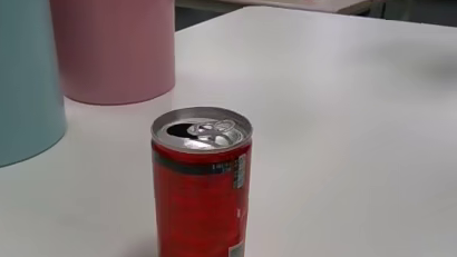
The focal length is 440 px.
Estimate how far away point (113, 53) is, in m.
0.487
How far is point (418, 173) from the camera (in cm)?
37.5
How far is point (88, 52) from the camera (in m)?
0.487
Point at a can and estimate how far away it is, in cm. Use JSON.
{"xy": [201, 170], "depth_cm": 20.9}
